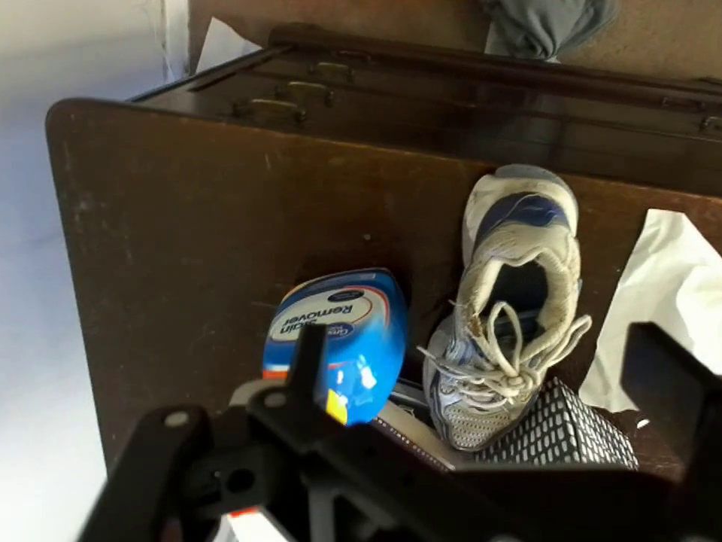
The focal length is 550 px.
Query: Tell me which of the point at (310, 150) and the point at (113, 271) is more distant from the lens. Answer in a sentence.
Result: Of the point at (310, 150) and the point at (113, 271), the one with the larger depth is the point at (113, 271).
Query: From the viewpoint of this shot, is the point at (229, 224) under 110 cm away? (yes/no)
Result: yes
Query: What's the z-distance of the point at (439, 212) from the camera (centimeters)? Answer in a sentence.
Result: The point at (439, 212) appears at a camera distance of 47.1 cm.
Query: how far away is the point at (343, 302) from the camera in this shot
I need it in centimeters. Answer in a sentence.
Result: Relative to the camera, the point at (343, 302) sits at a depth of 45.3 cm.
